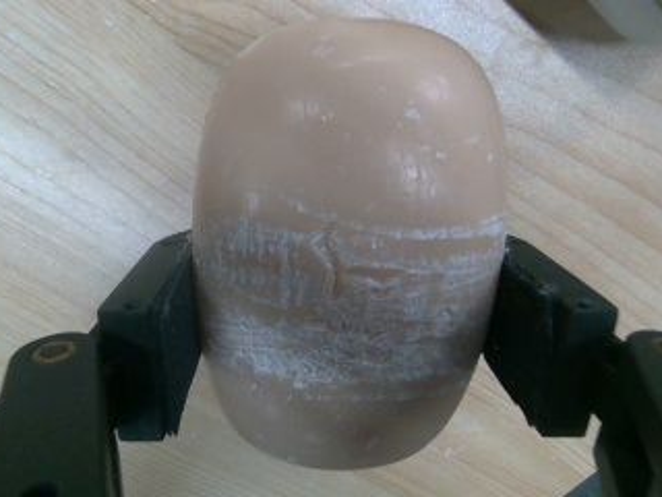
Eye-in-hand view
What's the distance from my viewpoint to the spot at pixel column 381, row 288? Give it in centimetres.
approx. 7.2 centimetres
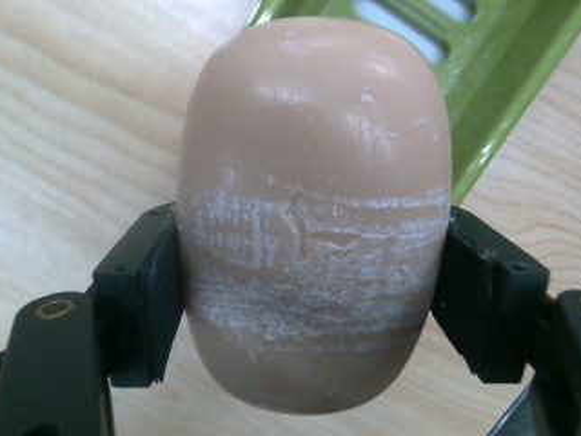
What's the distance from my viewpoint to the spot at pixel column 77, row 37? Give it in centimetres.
approx. 14.8 centimetres
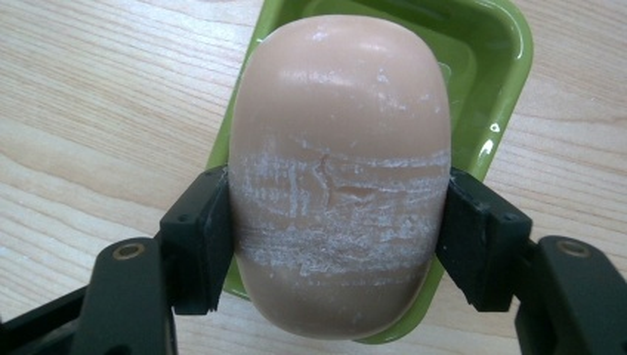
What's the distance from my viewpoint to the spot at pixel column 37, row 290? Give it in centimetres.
approx. 15.7 centimetres
